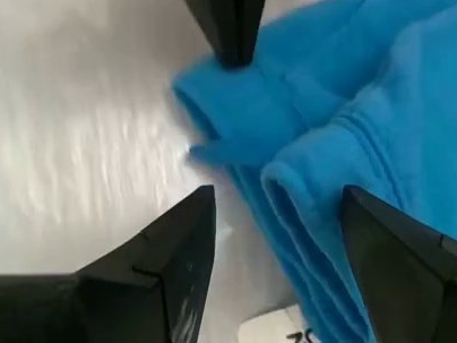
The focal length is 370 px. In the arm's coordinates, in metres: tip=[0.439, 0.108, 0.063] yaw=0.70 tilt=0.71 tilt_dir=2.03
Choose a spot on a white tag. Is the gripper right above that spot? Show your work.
White tag: pixel (277, 324)
Spot straight below the gripper: (253, 216)
Gap right in the image ≈ 0.014 m
Gap up in the image ≈ -0.041 m
Image right, in the arm's axes = (cos(yaw), sin(yaw)) = (cos(0.70), sin(0.70)) = (0.765, 0.644)
Image up, in the arm's axes = (-sin(yaw), cos(yaw)) = (-0.644, 0.765)
Move = gap right × image right + gap up × image up = 0.014 × (0.765, 0.644) + (-0.041) × (-0.644, 0.765) = (0.037, -0.022) m
Goal = tip + move = (0.439, 0.108) + (0.037, -0.022) = (0.476, 0.086) m
Distance to move = √(0.037² + (-0.022)²) = 0.043 m
Lined up (within 0.02 m)? 0.043 ≥ 0.02, so no
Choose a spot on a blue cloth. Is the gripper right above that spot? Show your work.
Blue cloth: pixel (415, 93)
Spot straight below the gripper: (253, 216)
Gap right in the image ≈ 0.057 m
Gap up in the image ≈ 0.042 m
Image right, in the arm's axes = (cos(yaw), sin(yaw)) = (cos(0.70), sin(0.70)) = (0.765, 0.644)
Image up, in the arm's axes = (-sin(yaw), cos(yaw)) = (-0.644, 0.765)
Move = gap right × image right + gap up × image up = 0.057 × (0.765, 0.644) + 0.042 × (-0.644, 0.765) = (0.017, 0.069) m
Goal = tip + move = (0.439, 0.108) + (0.017, 0.069) = (0.456, 0.177) m
Distance to move = √(0.017² + 0.069²) = 0.071 m
Lined up (within 0.02 m)? 0.071 ≥ 0.02, so no
